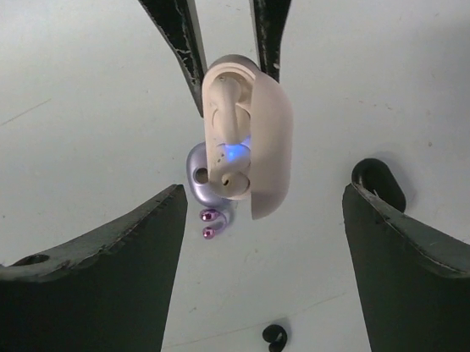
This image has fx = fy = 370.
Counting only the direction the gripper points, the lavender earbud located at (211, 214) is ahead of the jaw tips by 94 millimeters.
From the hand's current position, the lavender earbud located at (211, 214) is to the left.
